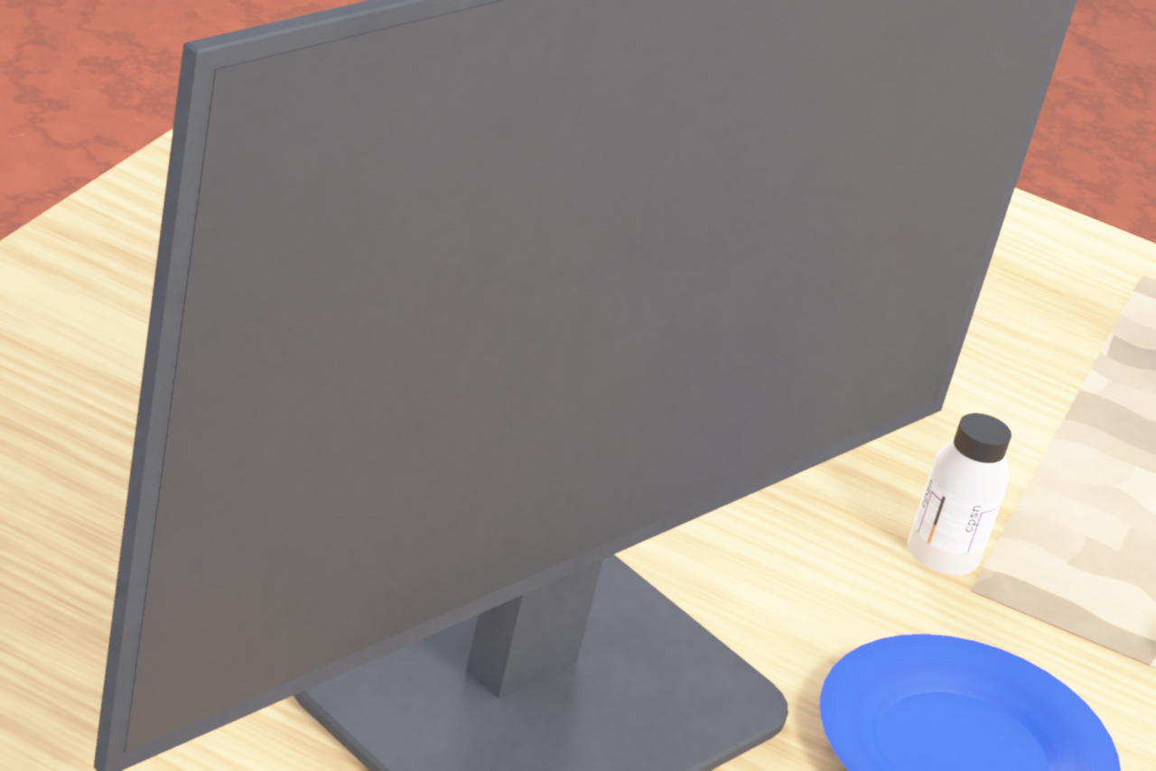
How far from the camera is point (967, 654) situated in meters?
1.434

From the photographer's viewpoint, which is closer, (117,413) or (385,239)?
(385,239)

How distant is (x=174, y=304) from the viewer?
0.993 m

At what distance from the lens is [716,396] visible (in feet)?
4.279

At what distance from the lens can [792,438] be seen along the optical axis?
54.35 inches

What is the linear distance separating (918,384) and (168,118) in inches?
70.96

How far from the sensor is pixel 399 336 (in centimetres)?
110.0

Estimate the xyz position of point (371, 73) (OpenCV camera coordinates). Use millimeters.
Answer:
(-77, -117, 1000)

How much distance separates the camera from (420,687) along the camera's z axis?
4.365ft

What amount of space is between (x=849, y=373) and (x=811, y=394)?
0.029 m

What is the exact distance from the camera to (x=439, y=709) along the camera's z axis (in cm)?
132.0

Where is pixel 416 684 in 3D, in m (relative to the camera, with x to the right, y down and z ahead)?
(-0.080, 0.149, 1.332)

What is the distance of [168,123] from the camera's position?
3087 millimetres

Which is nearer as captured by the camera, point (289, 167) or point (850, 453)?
point (289, 167)

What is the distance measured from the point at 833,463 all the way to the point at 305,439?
55.6 cm

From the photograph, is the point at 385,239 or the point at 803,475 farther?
the point at 803,475

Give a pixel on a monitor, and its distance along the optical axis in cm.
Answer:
[533,350], 117.3 cm

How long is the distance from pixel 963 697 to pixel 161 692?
48.5 cm
